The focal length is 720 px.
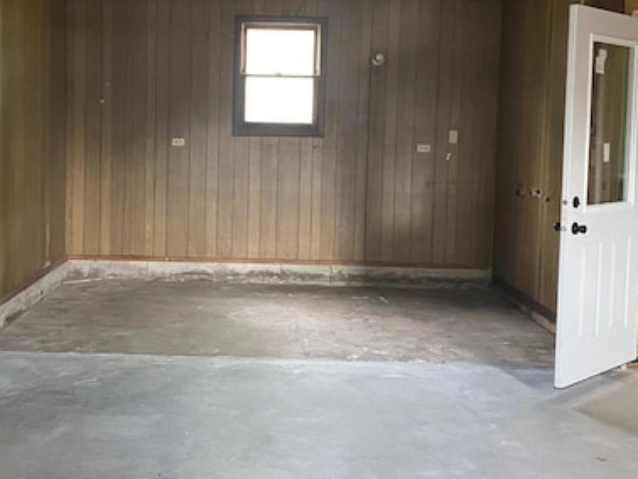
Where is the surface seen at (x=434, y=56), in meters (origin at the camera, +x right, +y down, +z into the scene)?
(1.05, -1.68, 6.59)

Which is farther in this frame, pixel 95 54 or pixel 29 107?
pixel 95 54

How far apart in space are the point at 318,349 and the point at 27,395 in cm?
179

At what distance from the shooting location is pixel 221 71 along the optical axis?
6.46 metres

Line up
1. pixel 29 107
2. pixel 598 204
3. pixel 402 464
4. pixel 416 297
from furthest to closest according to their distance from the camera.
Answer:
1. pixel 416 297
2. pixel 29 107
3. pixel 598 204
4. pixel 402 464

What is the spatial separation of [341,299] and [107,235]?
2.29 meters

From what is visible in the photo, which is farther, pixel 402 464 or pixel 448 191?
pixel 448 191

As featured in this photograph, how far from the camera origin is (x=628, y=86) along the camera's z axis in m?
4.33

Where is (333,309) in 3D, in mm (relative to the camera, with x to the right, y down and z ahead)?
(102, 543, 5737)

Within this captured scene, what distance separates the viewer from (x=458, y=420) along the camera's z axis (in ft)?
11.7

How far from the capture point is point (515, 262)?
6224 mm

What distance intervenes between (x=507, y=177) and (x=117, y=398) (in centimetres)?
412

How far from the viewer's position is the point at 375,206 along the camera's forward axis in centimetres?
673

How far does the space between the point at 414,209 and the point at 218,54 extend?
7.59 ft

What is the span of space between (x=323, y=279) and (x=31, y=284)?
2.66 meters

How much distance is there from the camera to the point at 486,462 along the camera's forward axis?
315cm

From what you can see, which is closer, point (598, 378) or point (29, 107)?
point (598, 378)

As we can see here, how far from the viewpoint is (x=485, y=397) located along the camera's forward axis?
3.91m

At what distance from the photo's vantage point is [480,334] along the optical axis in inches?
203

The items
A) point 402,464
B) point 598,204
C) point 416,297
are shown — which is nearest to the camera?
point 402,464

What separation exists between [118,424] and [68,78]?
4091 mm

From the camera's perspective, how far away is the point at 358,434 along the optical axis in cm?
336

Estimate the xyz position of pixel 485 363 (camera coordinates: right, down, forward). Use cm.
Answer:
(98, 73, 450)
